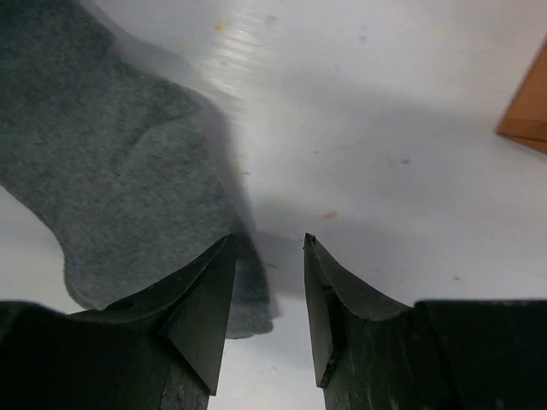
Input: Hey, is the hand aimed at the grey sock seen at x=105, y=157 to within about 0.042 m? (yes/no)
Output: No
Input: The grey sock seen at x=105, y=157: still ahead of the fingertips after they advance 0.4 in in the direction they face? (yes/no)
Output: Yes
